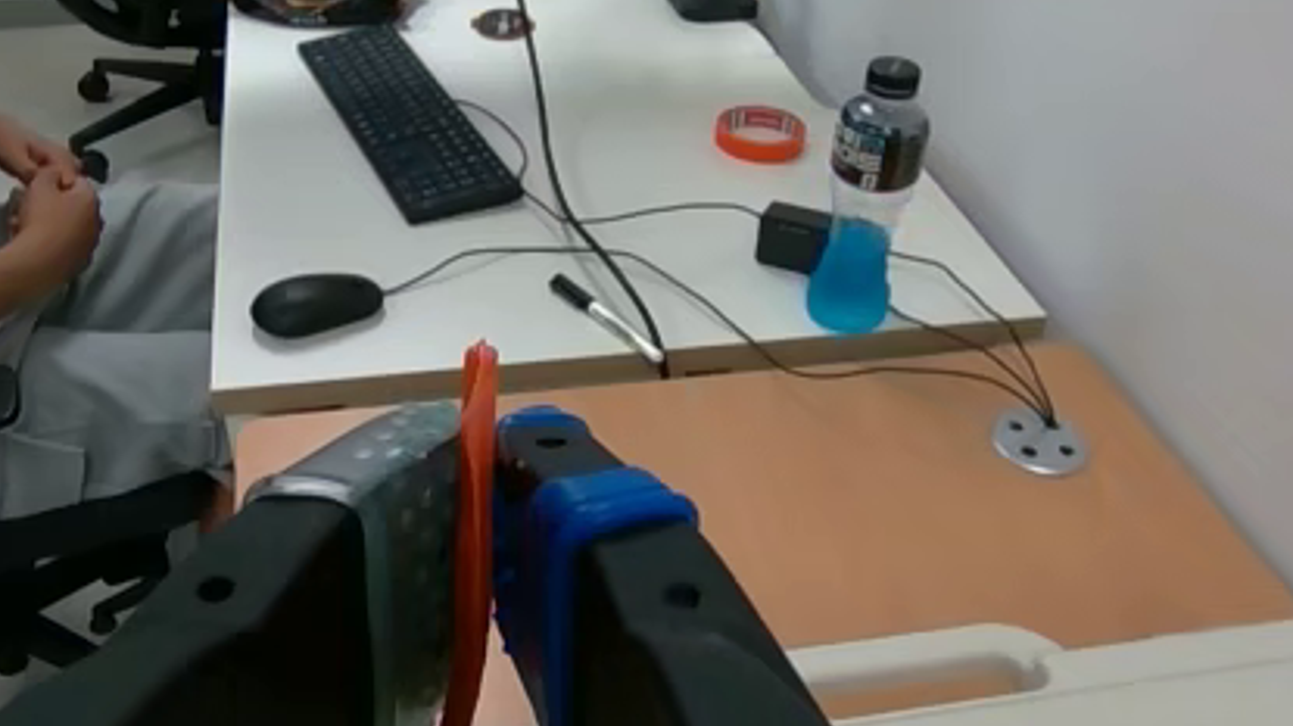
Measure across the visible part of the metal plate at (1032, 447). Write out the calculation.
Real size: about 7.0 cm
Edge pixels: (994, 428), (1085, 461)
Apparent size = sqrt((1085 - 994)^2 + (461 - 428)^2) = 97 px
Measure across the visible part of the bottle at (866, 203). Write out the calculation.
Real size: about 22.6 cm
Edge pixels: (836, 332), (902, 59)
Apparent size = sqrt((902 - 836)^2 + (332 - 59)^2) = 281 px
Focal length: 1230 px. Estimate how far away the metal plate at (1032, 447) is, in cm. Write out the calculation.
Distance from the camera = focal length * real size / apparent size = 1230 * 7.0 / 97 = 88.8 cm
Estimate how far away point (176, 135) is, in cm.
259.5
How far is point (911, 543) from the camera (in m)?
0.84
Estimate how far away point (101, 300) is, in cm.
131.8
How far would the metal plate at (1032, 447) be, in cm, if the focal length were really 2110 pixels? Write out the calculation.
Distance from the camera = focal length * real size / apparent size = 2110 * 7.0 / 97 = 152.3 cm
